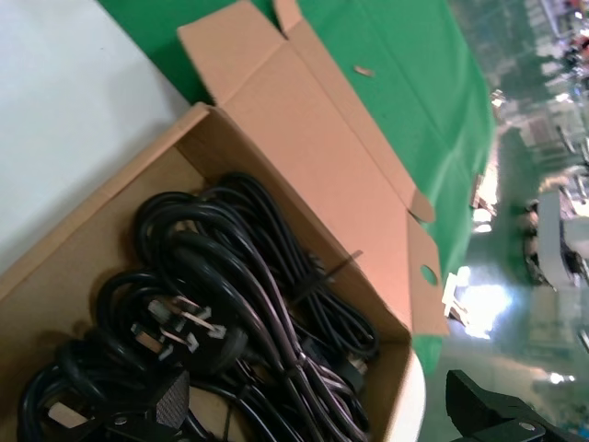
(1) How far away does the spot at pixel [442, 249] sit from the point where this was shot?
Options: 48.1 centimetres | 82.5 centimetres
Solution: 48.1 centimetres
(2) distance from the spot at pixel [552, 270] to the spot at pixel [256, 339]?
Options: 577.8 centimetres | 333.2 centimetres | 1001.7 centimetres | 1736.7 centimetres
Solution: 333.2 centimetres
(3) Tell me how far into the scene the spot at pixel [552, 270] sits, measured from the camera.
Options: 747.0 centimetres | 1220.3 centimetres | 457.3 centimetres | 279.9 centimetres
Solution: 279.9 centimetres
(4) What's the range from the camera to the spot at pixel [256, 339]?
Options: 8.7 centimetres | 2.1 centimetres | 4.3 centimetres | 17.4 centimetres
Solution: 17.4 centimetres
